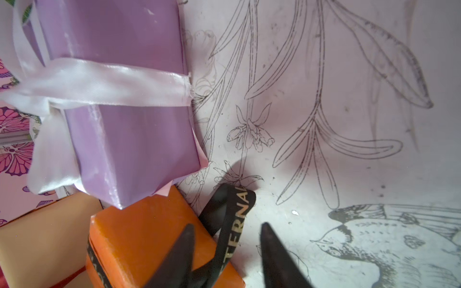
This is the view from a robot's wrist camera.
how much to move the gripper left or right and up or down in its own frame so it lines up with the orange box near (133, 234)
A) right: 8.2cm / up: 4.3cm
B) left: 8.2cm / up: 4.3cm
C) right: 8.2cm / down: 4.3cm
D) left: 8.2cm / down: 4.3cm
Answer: D) left: 8.2cm / down: 4.3cm
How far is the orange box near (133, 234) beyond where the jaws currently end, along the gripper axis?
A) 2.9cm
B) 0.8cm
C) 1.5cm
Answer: A) 2.9cm
